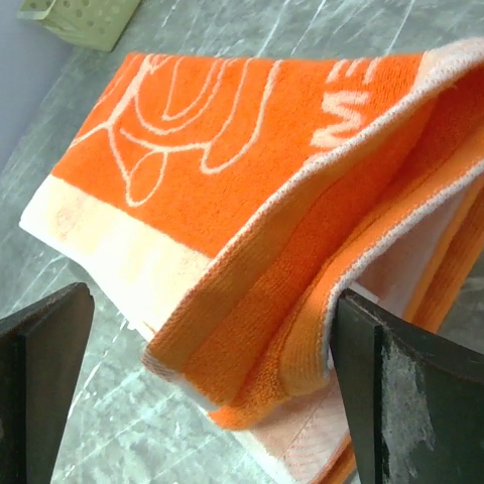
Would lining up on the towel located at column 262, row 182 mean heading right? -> yep
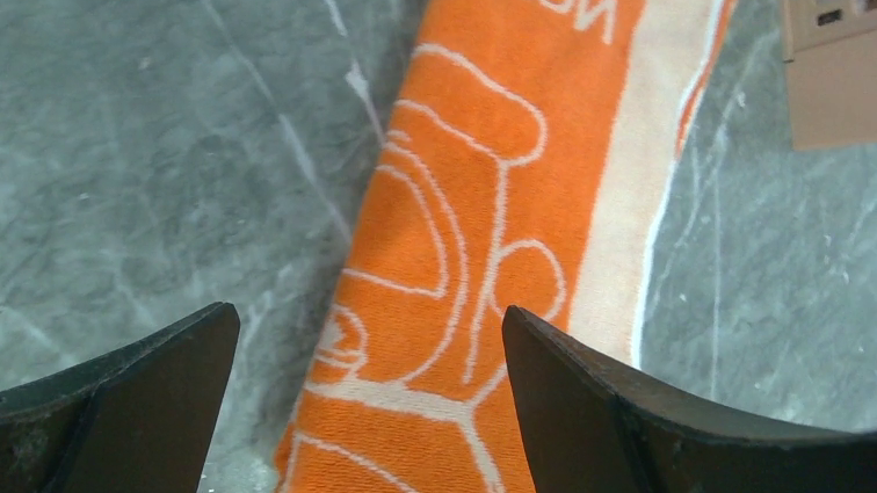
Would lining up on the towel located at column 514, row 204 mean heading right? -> yep
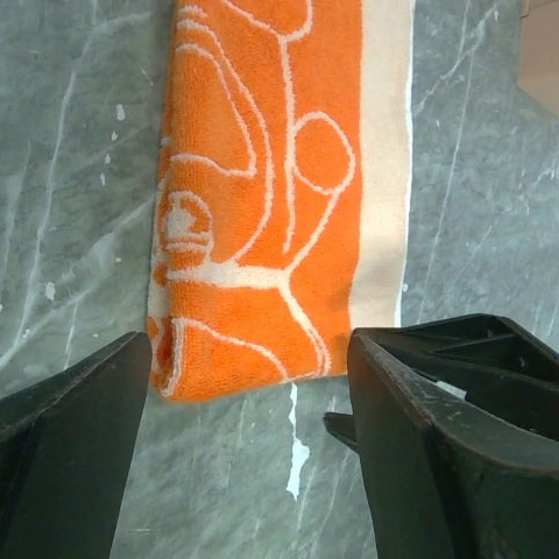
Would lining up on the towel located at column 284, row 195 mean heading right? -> yep
